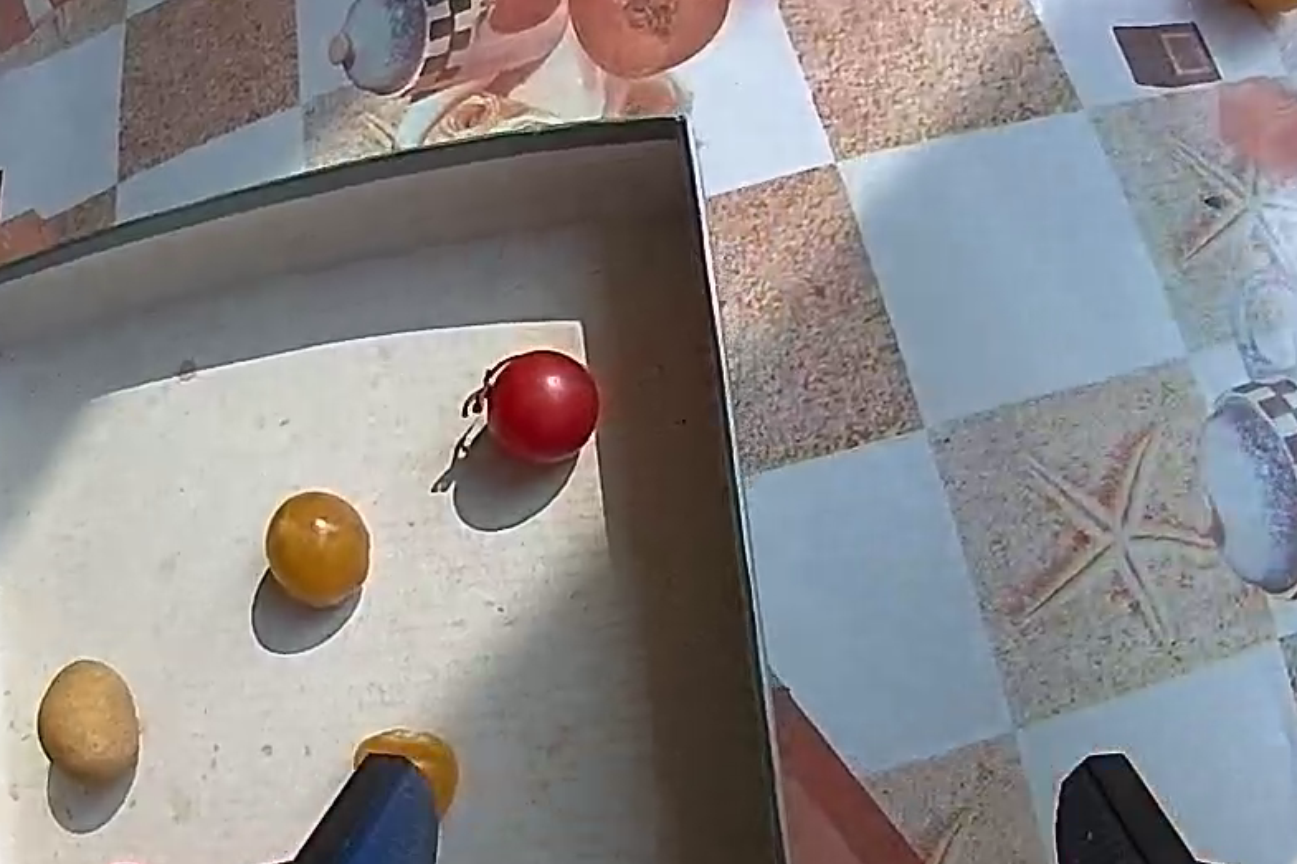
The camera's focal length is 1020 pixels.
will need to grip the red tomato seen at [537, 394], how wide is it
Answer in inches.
Just about 0.9 in.
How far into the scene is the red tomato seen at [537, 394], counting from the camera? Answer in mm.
Estimated at 198 mm.
